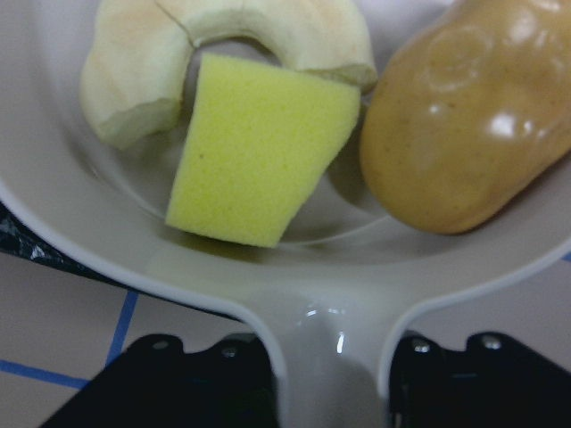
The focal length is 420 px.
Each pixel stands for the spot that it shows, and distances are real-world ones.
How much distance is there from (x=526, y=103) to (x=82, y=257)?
14.2cm

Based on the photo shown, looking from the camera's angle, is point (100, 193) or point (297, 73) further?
point (100, 193)

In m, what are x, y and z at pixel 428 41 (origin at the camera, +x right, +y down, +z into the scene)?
(0.044, -0.056, 0.136)

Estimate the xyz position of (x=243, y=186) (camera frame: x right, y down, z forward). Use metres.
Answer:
(-0.017, -0.009, 0.142)

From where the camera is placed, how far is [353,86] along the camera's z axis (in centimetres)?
14.0

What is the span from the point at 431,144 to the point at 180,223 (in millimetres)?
88

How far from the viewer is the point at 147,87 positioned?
5.80 inches

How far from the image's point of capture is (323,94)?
13.8 centimetres

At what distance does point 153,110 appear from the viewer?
5.98 inches

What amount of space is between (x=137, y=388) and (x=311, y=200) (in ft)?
0.327

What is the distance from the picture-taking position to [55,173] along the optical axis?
144 mm

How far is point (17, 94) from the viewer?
0.481ft

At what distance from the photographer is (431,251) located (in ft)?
0.505

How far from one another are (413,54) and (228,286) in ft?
0.318

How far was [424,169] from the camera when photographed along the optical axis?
13.9 cm

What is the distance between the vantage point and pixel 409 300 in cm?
12.8

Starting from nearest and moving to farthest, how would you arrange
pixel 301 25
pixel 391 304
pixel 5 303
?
pixel 391 304, pixel 301 25, pixel 5 303

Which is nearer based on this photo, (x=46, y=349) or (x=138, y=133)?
(x=138, y=133)

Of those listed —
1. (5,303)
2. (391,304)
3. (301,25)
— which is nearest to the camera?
(391,304)

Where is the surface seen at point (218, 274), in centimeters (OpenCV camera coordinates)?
(-2.4, 2.0, 13.4)

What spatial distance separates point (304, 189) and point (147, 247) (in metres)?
0.056

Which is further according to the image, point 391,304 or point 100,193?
point 100,193

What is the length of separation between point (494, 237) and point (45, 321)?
338mm
